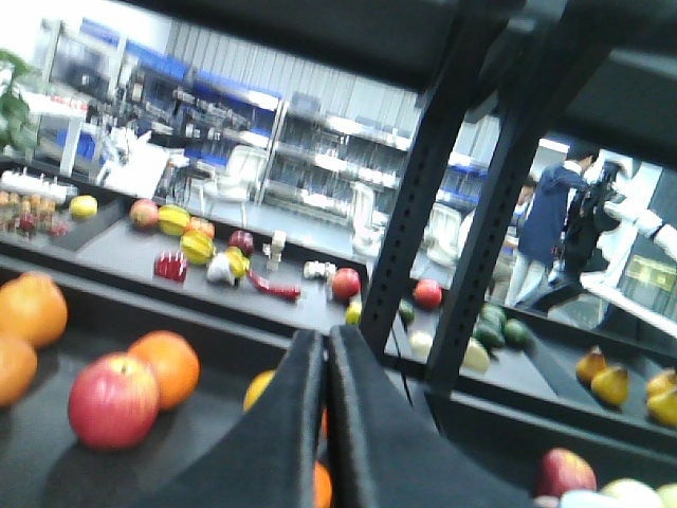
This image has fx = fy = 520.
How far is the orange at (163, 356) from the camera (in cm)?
67.9
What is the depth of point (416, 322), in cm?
138.5
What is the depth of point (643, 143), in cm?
112.5
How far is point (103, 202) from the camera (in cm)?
158.5
